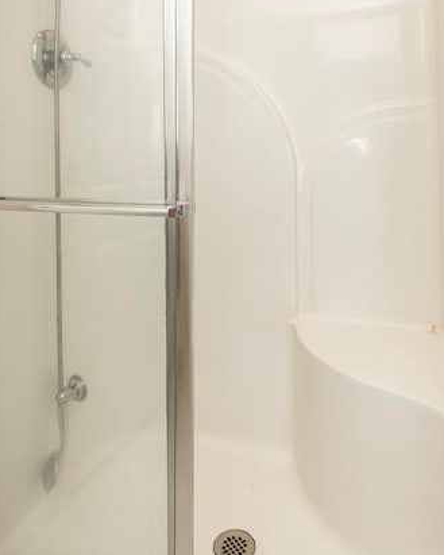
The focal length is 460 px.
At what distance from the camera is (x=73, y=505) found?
3.68ft

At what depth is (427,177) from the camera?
4.78ft

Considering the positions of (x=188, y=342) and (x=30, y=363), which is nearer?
(x=188, y=342)

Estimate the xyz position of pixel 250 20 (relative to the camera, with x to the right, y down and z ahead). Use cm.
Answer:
(10, -91, 157)

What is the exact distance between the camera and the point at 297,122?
5.12ft

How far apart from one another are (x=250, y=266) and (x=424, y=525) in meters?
0.91

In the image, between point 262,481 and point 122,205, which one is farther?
point 262,481

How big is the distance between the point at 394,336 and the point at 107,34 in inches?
47.4

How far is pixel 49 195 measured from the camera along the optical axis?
1.04 metres

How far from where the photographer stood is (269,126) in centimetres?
158

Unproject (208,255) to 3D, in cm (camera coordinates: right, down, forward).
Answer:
(-5, -9, 172)

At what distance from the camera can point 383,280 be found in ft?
5.09

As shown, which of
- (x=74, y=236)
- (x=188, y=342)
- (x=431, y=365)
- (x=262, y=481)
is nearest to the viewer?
(x=188, y=342)

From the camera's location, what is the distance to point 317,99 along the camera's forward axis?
1.53 metres

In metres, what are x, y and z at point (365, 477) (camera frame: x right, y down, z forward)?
(0.37, 0.51, 1.23)

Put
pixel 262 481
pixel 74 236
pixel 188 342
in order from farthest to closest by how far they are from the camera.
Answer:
pixel 262 481, pixel 74 236, pixel 188 342

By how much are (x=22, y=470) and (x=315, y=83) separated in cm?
142

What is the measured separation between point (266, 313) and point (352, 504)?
648 millimetres

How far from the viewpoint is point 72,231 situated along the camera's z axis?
3.61 feet

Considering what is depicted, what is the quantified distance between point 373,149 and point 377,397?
2.59 ft

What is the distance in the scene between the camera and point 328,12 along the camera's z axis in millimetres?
1487

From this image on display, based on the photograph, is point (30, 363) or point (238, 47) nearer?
point (30, 363)

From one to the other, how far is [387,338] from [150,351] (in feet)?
2.82
